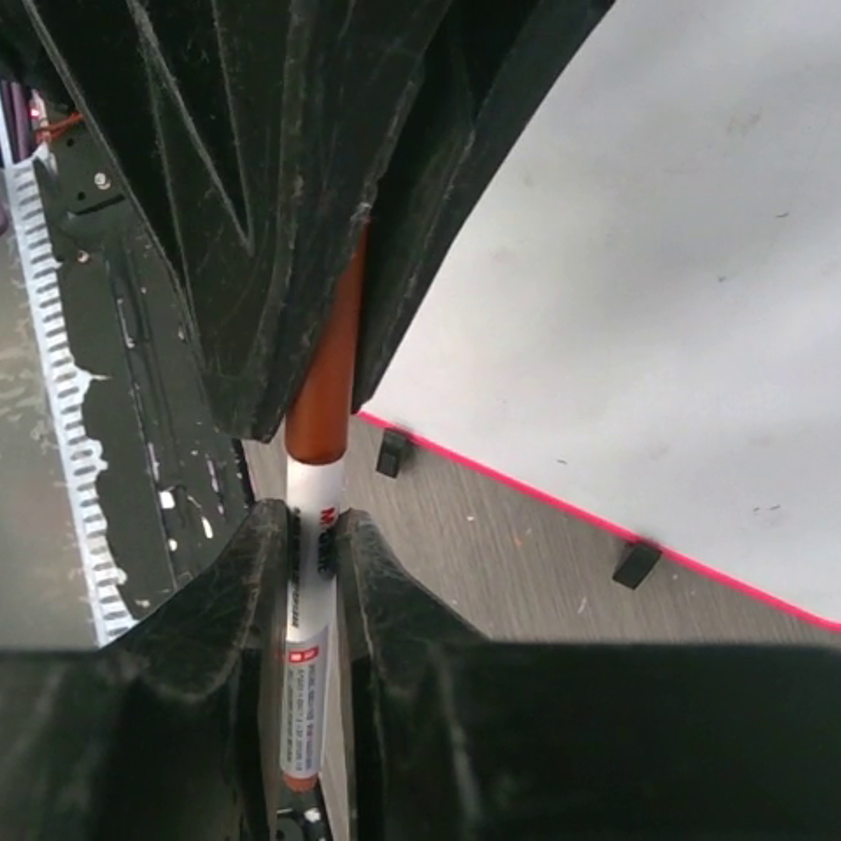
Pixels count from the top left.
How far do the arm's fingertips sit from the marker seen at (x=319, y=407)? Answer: Distance is 34 mm.
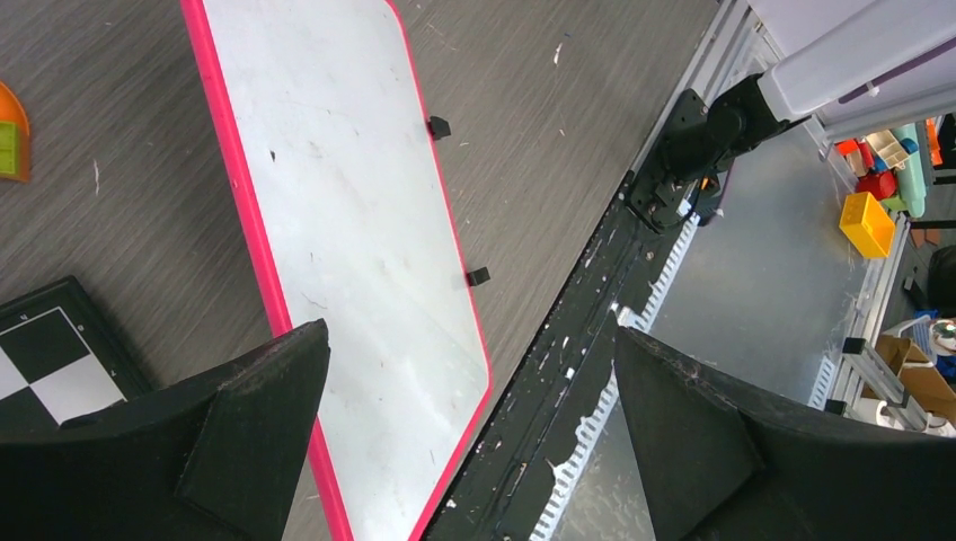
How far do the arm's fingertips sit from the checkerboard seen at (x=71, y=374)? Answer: Distance is 310 mm.
